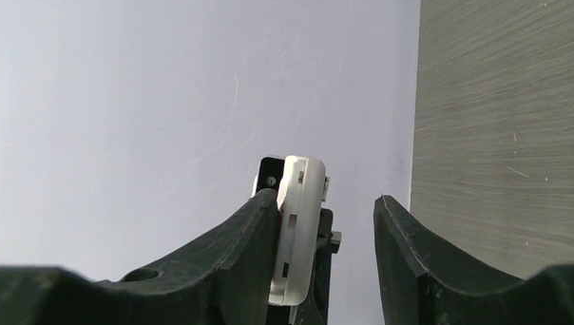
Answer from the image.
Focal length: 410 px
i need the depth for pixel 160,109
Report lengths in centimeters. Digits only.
68.8
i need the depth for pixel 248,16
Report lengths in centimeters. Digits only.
71.5
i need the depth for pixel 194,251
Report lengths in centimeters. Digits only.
9.4
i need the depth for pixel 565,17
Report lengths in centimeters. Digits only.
37.8
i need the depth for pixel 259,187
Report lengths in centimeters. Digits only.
34.6
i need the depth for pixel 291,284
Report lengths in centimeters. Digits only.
13.6
